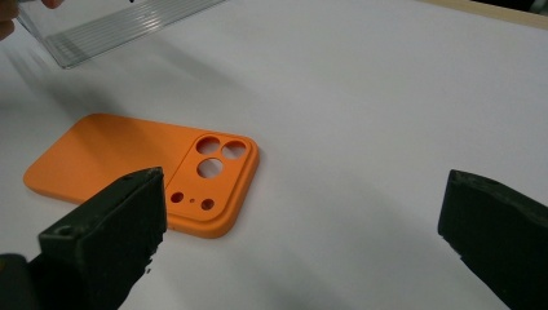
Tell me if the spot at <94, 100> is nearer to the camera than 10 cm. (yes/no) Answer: no
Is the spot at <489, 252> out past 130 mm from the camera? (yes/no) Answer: no
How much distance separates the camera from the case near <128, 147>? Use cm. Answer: 20.0 cm
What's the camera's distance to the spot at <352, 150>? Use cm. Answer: 20.0 cm
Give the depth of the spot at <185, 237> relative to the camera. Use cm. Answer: 16.7 cm
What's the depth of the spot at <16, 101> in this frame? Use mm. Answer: 270 mm
